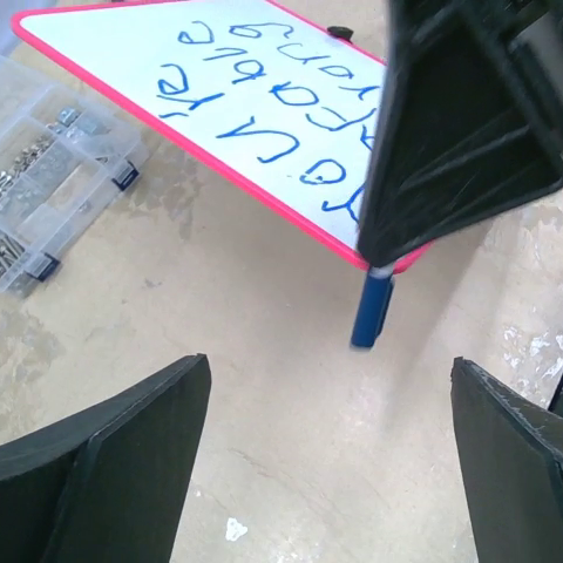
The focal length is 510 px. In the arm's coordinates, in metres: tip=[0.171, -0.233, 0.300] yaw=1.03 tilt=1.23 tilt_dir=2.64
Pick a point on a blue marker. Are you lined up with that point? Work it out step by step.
Blue marker: at (372, 309)
Going straight down, the gripper lands at: (375, 446)
Error right in the image: about 0.010 m
Error up in the image: about 0.040 m
Image right, in the arm's axes = (cos(yaw), sin(yaw)) = (cos(1.03), sin(1.03)) = (0.515, 0.857)
Image up, in the arm's axes = (-sin(yaw), cos(yaw)) = (-0.857, 0.515)
Move = error right * image right + error up * image up = 0.010 * (0.515, 0.857) + 0.040 * (-0.857, 0.515) = (-0.029, 0.029) m
New position = tip + move = (0.171, -0.233) + (-0.029, 0.029) = (0.142, -0.204) m
Distance to move = sqrt((-0.029)^2 + 0.029^2) = 0.041 m
Lined up (within 0.02 m)? 0.041 >= 0.02, so no
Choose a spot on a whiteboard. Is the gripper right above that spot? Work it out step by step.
Whiteboard: at (100, 41)
Going straight down, the gripper lands at: (375, 446)
Error right in the image: about -0.194 m
Error up in the image: about 0.276 m
Image right, in the arm's axes = (cos(yaw), sin(yaw)) = (cos(1.03), sin(1.03)) = (0.515, 0.857)
Image up, in the arm's axes = (-sin(yaw), cos(yaw)) = (-0.857, 0.515)
Move = error right * image right + error up * image up = -0.194 * (0.515, 0.857) + 0.276 * (-0.857, 0.515) = (-0.336, -0.024) m
New position = tip + move = (0.171, -0.233) + (-0.336, -0.024) = (-0.165, -0.257) m
Distance to move = sqrt((-0.336)^2 + (-0.024)^2) = 0.337 m
Lined up (within 0.02 m)? 0.337 >= 0.02, so no
